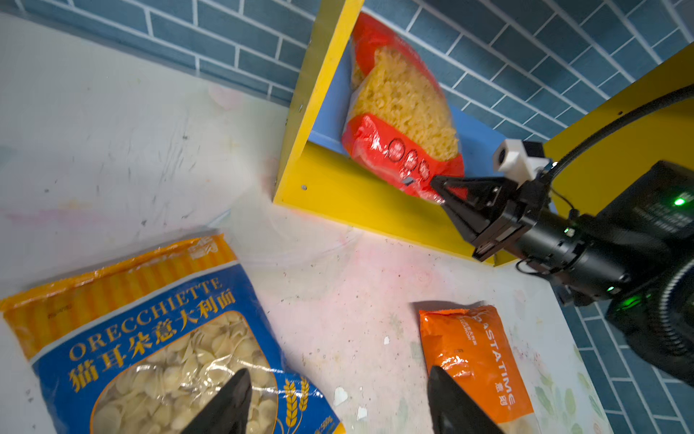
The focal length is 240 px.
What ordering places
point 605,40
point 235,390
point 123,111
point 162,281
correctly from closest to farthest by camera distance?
1. point 235,390
2. point 162,281
3. point 123,111
4. point 605,40

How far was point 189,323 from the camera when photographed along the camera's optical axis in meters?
0.23

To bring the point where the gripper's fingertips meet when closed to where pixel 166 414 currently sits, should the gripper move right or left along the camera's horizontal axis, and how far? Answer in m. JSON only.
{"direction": "left", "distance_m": 0.138}

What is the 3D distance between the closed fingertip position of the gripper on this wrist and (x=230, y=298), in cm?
19.6

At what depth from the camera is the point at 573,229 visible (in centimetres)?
23.2

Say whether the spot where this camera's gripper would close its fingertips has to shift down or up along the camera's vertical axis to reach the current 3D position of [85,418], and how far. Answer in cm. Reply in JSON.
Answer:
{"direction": "down", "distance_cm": 7.3}

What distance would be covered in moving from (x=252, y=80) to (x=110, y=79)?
0.20m

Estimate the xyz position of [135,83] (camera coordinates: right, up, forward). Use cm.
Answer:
(-29.4, 21.0, 35.5)

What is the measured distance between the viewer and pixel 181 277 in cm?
24.4

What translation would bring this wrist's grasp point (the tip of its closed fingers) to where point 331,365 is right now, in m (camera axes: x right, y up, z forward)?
(-0.007, -0.105, 0.223)

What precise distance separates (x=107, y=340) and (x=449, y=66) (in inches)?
24.30

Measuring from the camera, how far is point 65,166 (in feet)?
0.91

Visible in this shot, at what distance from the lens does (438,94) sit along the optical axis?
0.33m

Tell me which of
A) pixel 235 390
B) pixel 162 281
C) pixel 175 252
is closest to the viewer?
pixel 235 390

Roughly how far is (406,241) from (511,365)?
24.9 cm

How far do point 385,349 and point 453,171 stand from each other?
248 mm

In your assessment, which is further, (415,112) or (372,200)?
(372,200)

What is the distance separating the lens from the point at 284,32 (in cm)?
39.3

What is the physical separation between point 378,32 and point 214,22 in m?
0.27

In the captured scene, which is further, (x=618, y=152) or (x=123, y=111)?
(x=618, y=152)

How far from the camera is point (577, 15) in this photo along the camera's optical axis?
414mm

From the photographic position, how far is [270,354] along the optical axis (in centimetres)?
25.4

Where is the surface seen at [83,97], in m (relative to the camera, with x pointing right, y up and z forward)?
(-0.330, 0.170, 0.317)

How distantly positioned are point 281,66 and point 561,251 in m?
0.48

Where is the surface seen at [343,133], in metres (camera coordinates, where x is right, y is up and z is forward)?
(0.006, 0.109, 0.276)

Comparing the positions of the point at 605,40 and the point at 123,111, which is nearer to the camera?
the point at 123,111

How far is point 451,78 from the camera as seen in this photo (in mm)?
487
